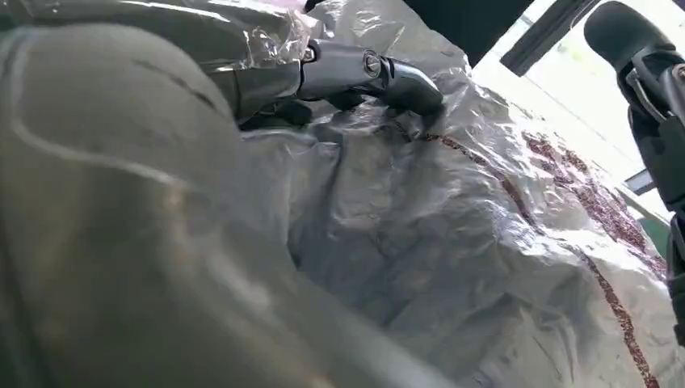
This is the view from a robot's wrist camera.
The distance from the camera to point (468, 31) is 10.4 inches.
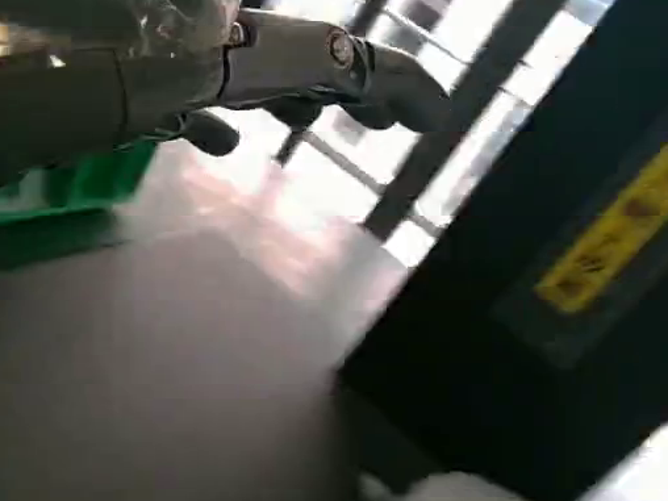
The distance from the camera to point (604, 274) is 11.1 inches.
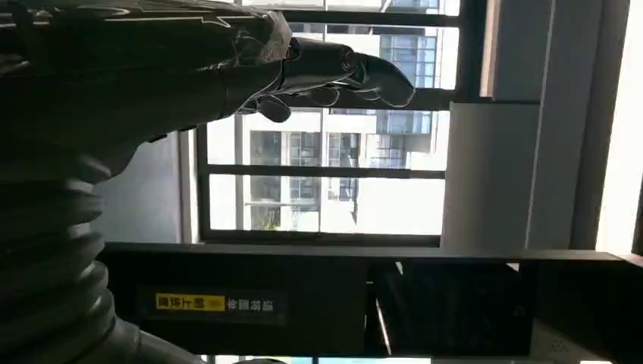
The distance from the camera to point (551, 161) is 77.6 inches.
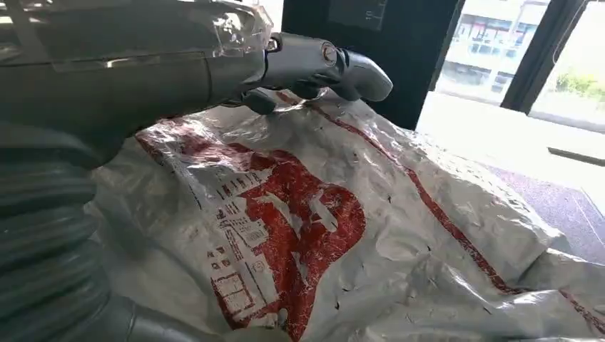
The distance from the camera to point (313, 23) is 11.4 inches.
